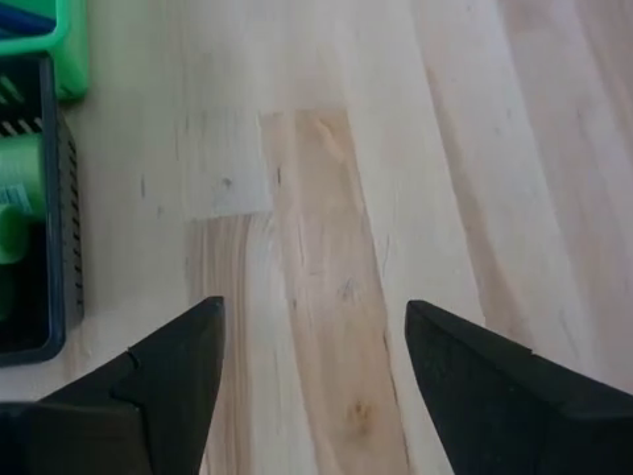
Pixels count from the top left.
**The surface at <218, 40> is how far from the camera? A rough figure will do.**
Its depth is about 21 cm.

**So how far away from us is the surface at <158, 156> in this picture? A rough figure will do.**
That's 19 cm.

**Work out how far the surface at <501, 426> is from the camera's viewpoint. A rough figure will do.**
It's roughly 7 cm from the lens.

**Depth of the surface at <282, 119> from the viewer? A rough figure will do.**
That's 21 cm.

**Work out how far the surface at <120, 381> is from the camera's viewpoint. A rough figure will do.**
Maybe 6 cm.

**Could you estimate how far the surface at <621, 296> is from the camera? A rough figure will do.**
21 cm.

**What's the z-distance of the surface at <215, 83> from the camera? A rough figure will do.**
It's roughly 21 cm from the lens.

